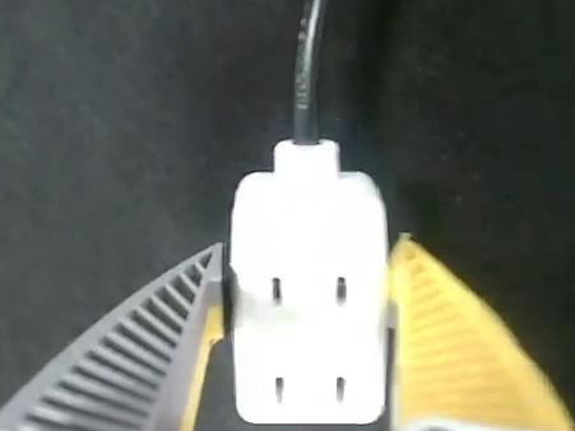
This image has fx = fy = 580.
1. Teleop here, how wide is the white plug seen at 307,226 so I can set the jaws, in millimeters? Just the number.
28
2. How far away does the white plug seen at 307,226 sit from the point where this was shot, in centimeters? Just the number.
10.6
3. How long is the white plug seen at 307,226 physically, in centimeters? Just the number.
5.4
